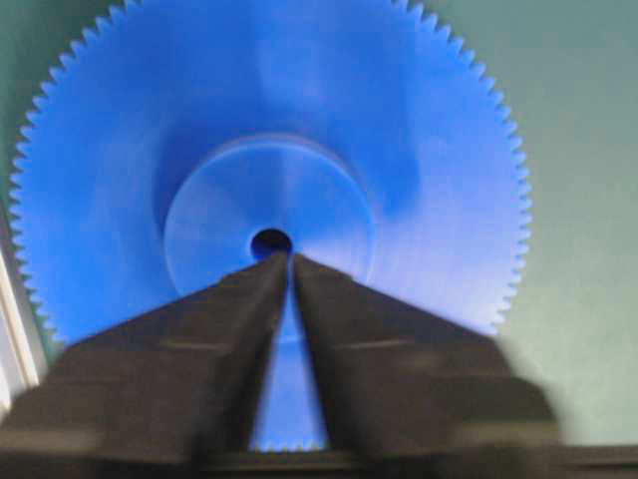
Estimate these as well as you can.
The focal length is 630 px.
<question>Please estimate how far the surface at (633, 337) lies from the large gear at (268, 220).
Options: 21.9 cm | 33.9 cm | 14.2 cm | 9.2 cm</question>
<answer>14.2 cm</answer>
<question>Do you think the large gear at (268, 220) or the surface at (306, 445) is closer to the camera?
Options: the surface at (306, 445) | the large gear at (268, 220)</question>
<answer>the large gear at (268, 220)</answer>
<question>How far do you reckon the surface at (386, 245) is from the surface at (576, 140)?
Options: 7.1 cm | 14.0 cm | 27.4 cm | 53.7 cm</question>
<answer>7.1 cm</answer>
<question>depth of the surface at (633, 337)
Options: 11.4 cm | 91.3 cm | 45.7 cm | 22.9 cm</question>
<answer>22.9 cm</answer>
<question>What distance separates the surface at (30, 220) from the camera?
Options: 7.7 cm | 19.7 cm | 12.3 cm | 4.8 cm</question>
<answer>19.7 cm</answer>
<question>Is the surface at (613, 149) in excess of 30 cm from the lens?
Options: No | Yes</question>
<answer>No</answer>
